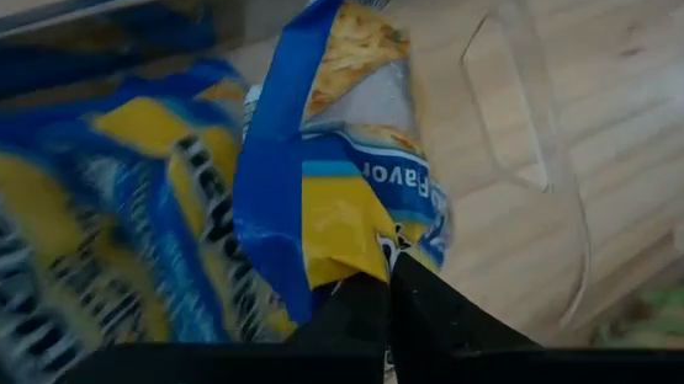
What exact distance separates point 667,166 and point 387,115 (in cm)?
33.8

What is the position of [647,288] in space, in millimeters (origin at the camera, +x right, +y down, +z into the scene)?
(259, 82, 325)

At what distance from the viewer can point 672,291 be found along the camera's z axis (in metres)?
0.337

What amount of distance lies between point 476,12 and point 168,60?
176 mm

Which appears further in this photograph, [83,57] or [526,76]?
[526,76]

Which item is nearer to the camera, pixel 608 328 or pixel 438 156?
pixel 438 156

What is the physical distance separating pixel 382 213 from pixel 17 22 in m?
0.158

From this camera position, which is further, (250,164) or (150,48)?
(150,48)

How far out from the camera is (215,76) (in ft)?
0.594

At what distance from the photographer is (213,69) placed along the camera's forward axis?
0.183 metres

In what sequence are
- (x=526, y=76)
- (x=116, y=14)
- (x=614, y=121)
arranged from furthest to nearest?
(x=614, y=121) > (x=526, y=76) > (x=116, y=14)

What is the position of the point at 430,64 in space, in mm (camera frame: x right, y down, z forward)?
(51, -73, 229)

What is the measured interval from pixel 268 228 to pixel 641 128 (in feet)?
1.109

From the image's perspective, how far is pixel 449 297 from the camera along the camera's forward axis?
75 mm

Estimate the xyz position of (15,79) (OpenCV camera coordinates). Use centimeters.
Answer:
(-12.7, -4.4, 15.9)

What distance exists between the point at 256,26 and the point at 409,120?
0.365 feet

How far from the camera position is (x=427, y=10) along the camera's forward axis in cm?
22.6

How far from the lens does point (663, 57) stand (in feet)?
1.030

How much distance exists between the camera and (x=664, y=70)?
1.036ft

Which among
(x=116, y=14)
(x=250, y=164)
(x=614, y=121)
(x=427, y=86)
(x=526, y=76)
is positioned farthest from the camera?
(x=614, y=121)

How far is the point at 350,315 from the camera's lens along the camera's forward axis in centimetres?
6.8

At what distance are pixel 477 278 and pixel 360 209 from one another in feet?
0.620

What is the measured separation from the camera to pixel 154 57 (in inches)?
6.97
